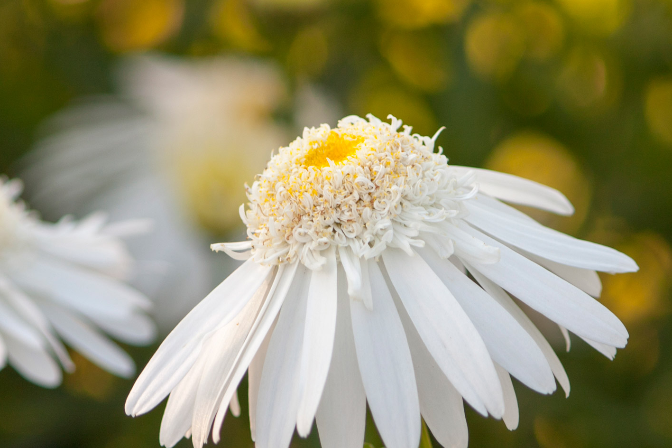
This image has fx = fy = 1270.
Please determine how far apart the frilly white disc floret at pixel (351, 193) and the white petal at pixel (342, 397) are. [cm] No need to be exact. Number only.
3
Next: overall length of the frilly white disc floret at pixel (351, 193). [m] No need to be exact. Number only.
0.03
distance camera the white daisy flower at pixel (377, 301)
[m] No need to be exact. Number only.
0.17
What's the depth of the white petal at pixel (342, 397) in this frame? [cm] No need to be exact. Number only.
16
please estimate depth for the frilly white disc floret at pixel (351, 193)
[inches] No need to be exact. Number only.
7
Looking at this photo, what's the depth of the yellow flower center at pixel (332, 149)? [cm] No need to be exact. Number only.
18
